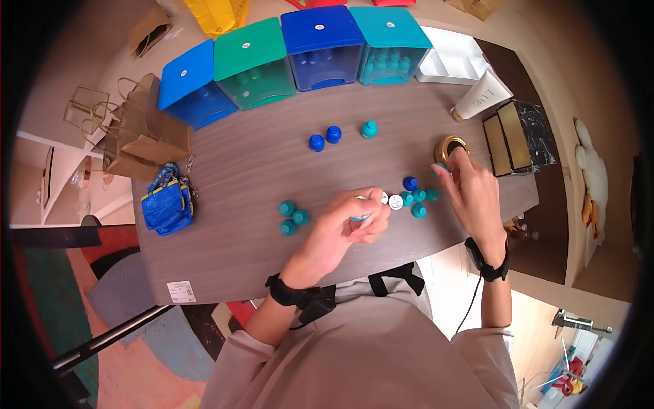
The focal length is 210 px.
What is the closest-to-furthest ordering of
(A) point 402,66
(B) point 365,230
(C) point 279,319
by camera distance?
(B) point 365,230 → (C) point 279,319 → (A) point 402,66

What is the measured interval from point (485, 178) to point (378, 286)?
310 millimetres

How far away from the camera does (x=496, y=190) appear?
0.774 feet

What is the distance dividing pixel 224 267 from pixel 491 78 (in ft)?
1.896

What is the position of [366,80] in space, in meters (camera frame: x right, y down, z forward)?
(0.075, -0.241, 0.352)

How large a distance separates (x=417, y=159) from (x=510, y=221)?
78.0 centimetres

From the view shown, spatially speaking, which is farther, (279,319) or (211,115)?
(211,115)

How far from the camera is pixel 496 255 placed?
0.229 metres

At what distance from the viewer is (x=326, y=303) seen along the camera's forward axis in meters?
0.256

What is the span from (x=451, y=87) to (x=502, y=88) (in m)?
0.169

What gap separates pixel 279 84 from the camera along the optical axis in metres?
0.351

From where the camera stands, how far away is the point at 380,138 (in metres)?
0.356

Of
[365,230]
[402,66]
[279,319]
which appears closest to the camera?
[365,230]

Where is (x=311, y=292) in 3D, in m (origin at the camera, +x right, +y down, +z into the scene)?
(-0.023, 0.124, 0.275)

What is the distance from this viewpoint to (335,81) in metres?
0.354

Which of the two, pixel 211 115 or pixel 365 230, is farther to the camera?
pixel 211 115

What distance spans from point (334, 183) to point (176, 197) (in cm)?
29.8

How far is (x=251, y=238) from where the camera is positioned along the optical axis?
35.0 centimetres

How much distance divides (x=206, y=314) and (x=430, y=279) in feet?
3.712

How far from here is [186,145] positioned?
0.349 meters

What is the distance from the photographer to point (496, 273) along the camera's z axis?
23.2 centimetres

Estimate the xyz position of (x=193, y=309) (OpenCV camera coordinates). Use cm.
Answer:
(-49.5, 38.7, 58.3)
